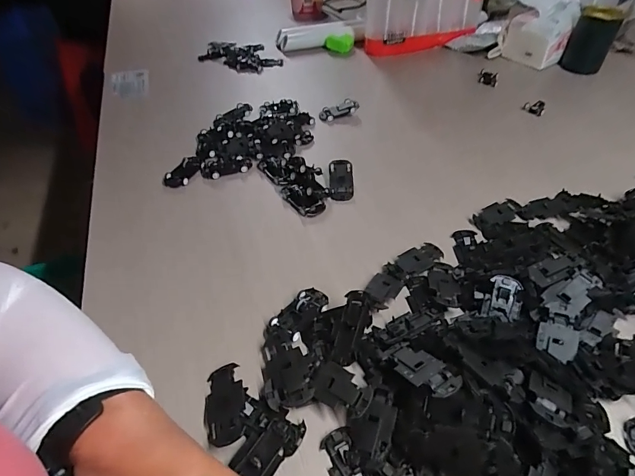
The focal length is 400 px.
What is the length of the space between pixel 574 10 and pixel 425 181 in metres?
0.445

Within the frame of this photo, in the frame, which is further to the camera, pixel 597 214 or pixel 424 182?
pixel 424 182

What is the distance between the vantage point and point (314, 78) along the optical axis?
2.481 ft

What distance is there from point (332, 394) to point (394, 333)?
7.7 cm

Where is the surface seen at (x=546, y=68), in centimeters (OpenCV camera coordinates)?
(42.9, -31.8, 74.4)

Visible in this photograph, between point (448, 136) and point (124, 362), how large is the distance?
0.565 meters

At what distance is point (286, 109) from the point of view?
611 mm

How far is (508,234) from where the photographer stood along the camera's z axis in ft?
1.392

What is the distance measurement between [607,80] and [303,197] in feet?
2.247

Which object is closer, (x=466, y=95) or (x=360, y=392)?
(x=360, y=392)

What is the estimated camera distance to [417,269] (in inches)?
15.56

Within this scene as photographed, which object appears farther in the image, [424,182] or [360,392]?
[424,182]

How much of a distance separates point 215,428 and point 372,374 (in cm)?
12.4

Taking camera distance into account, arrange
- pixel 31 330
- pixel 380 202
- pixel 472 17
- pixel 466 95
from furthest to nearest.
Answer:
1. pixel 472 17
2. pixel 466 95
3. pixel 380 202
4. pixel 31 330

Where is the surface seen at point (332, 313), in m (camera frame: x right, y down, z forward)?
(0.013, 0.066, 0.347)

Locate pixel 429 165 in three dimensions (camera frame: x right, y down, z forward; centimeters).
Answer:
(17.7, -11.4, 62.4)

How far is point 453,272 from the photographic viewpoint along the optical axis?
0.395 m

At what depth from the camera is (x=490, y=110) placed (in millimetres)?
663

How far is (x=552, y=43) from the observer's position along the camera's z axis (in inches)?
27.92

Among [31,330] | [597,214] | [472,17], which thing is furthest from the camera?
[472,17]

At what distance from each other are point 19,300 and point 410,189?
0.481m

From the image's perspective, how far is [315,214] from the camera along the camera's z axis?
17.96 inches

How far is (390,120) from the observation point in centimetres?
61.1
